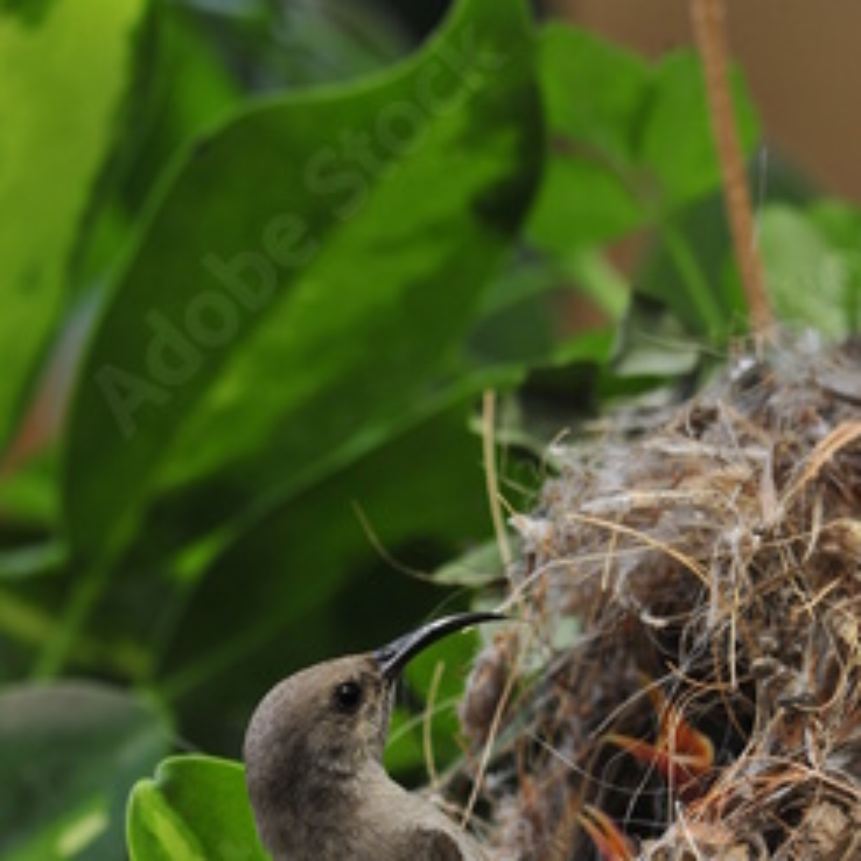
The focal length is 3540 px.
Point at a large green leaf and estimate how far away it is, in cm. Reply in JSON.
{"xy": [306, 278], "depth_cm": 51.3}
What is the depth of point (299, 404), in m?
0.528
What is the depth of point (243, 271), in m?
0.513
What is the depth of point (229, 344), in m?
0.518
